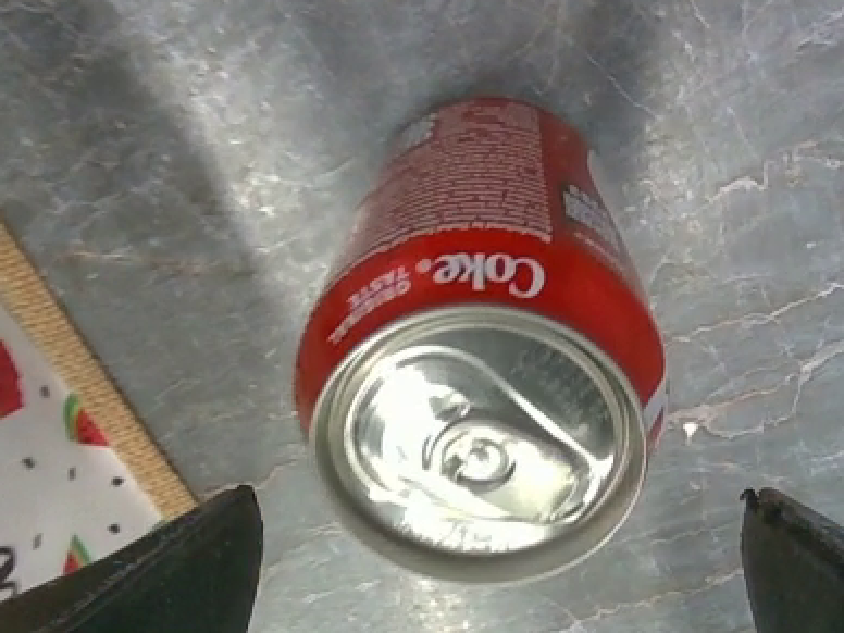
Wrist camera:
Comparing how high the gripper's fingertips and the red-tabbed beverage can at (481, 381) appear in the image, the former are lower.
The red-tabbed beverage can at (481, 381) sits 3.2 cm from the gripper's fingertips.
